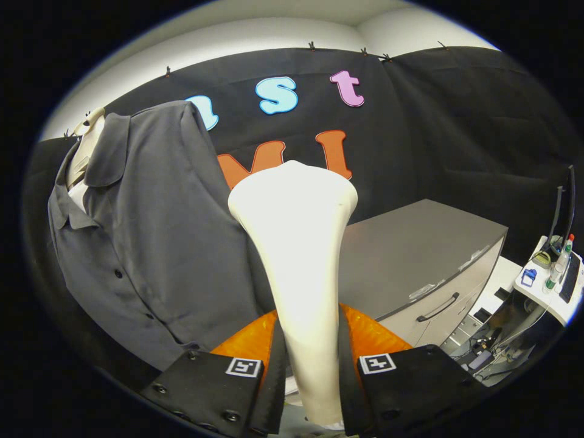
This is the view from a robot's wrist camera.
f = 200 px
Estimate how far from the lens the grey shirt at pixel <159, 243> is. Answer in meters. 0.246
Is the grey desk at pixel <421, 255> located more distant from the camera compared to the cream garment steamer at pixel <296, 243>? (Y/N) Y
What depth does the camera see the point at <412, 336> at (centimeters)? 30.8
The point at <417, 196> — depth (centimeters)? 116.4
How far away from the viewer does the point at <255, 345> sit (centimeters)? 8.4
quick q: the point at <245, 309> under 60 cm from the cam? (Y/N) Y
